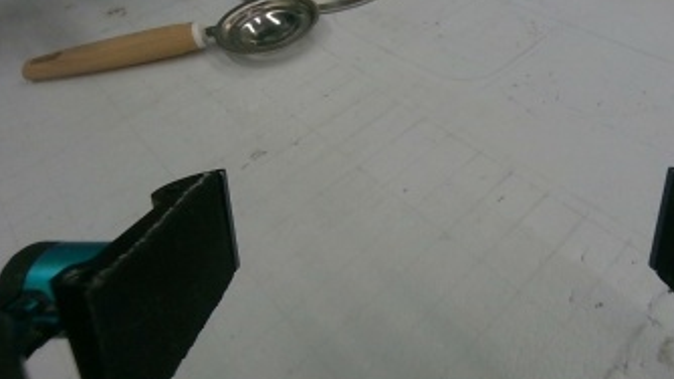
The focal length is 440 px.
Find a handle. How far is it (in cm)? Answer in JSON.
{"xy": [158, 43], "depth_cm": 29.2}
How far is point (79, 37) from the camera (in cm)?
33.8
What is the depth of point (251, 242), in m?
0.20
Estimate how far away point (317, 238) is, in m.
0.19
